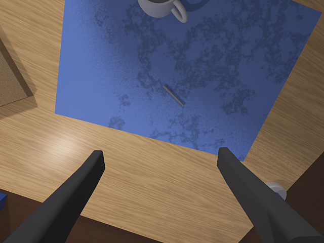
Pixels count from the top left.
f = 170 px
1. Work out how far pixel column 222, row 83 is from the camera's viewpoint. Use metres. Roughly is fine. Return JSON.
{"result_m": 0.41}
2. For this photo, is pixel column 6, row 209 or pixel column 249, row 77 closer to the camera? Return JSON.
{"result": "pixel column 249, row 77"}
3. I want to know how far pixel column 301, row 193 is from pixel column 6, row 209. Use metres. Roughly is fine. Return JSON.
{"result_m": 2.32}
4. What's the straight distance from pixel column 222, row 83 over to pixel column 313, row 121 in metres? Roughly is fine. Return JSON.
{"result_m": 0.28}
